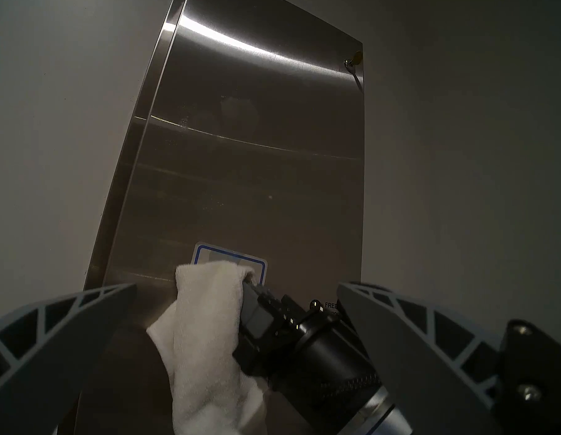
Depth estimate for the cloth located at (x=210, y=361), please.
Answer: 23.9 centimetres
Is it point (x=389, y=39) or point (x=131, y=274) that's farther from the camera?
Answer: point (x=389, y=39)
Point (x=271, y=138) and point (x=258, y=364): which is further from the camera?
Answer: point (x=271, y=138)
